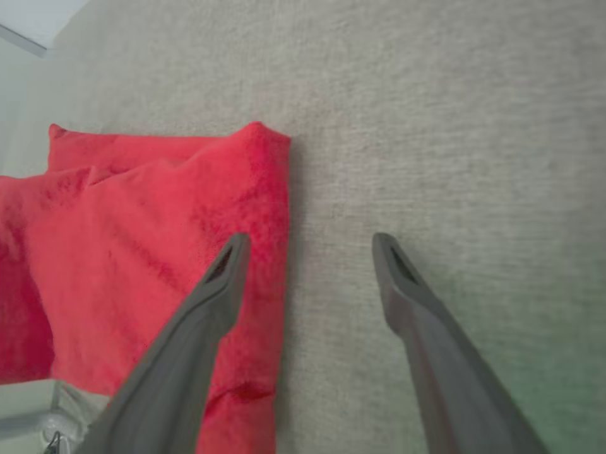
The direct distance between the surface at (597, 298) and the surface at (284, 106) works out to 13 centimeters.
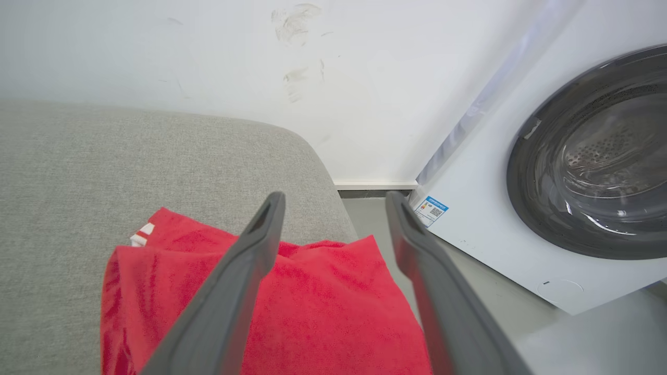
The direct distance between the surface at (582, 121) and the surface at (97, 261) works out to 84 centimeters.
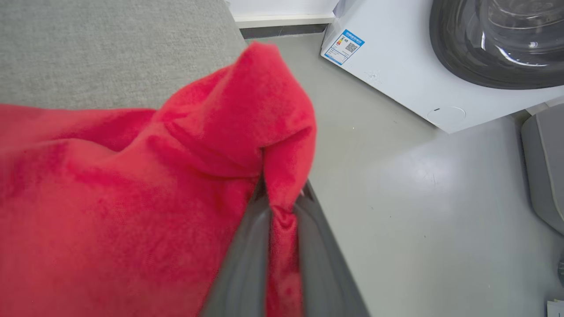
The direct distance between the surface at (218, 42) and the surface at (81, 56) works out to 10 centimeters.
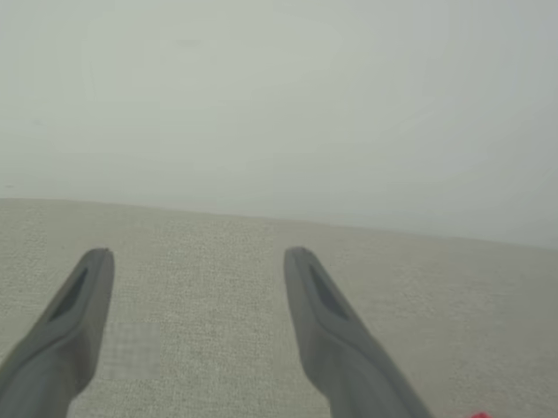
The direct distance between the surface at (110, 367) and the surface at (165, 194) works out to 42 centimeters.
